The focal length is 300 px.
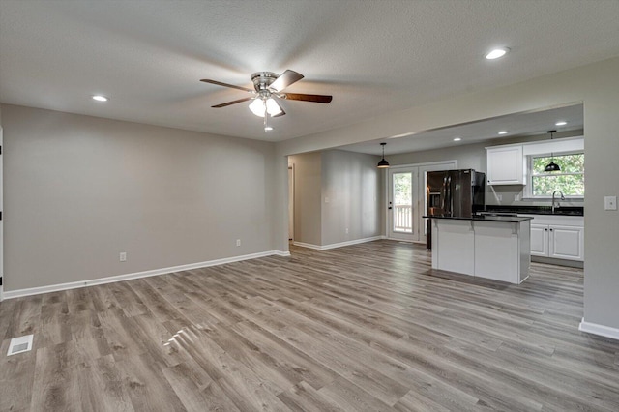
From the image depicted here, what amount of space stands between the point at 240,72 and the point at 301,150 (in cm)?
305

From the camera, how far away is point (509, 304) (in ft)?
11.2

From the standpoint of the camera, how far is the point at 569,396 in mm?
1862

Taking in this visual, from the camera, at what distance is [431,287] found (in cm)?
405

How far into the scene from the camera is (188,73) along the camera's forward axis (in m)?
2.82

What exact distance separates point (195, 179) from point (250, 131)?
1309 mm

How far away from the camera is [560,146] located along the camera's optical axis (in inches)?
210

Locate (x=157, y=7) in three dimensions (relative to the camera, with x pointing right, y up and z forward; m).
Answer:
(-0.95, 1.24, 1.85)

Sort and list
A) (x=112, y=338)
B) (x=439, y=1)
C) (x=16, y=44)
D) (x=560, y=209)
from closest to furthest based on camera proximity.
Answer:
(x=439, y=1) < (x=16, y=44) < (x=112, y=338) < (x=560, y=209)

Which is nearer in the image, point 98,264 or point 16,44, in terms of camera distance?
point 16,44

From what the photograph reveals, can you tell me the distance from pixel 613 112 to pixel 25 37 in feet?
15.5

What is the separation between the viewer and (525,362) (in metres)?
2.24

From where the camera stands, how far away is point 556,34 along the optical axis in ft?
7.16

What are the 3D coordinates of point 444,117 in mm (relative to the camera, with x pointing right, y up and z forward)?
(1658, 1088, 3648)

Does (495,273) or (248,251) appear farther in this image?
(248,251)

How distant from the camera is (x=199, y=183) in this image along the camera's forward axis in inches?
210

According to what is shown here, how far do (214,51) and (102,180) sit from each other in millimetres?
3148

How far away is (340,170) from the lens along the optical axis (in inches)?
294

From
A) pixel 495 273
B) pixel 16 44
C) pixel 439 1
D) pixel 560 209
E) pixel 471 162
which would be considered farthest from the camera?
pixel 471 162

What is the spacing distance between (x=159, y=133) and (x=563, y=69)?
5292 mm

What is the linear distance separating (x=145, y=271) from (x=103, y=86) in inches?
113

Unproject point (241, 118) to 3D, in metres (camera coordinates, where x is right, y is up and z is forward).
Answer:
(-1.02, 1.31, 4.44)

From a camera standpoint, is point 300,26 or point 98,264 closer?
point 300,26
